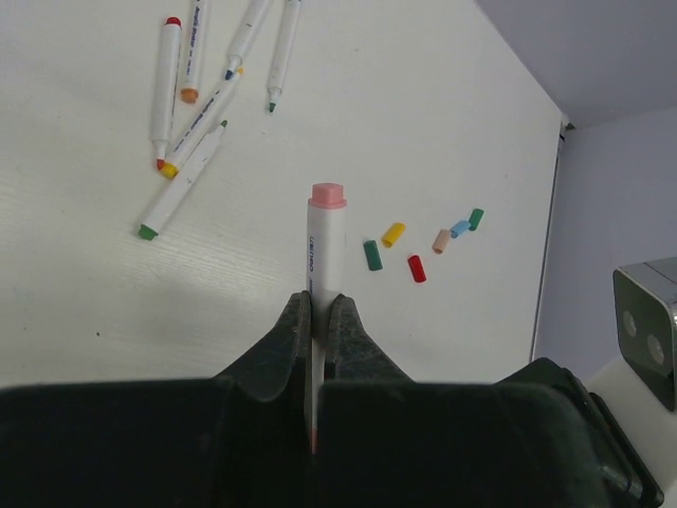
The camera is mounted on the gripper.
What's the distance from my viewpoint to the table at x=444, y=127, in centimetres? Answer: 50.9 cm.
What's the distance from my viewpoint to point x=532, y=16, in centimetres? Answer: 55.9 cm.
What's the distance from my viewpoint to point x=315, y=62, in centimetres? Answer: 38.5 cm.
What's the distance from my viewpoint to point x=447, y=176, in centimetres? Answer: 51.2 cm.
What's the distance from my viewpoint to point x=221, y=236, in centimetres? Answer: 32.7 cm.
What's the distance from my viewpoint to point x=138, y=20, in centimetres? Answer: 28.8 cm.
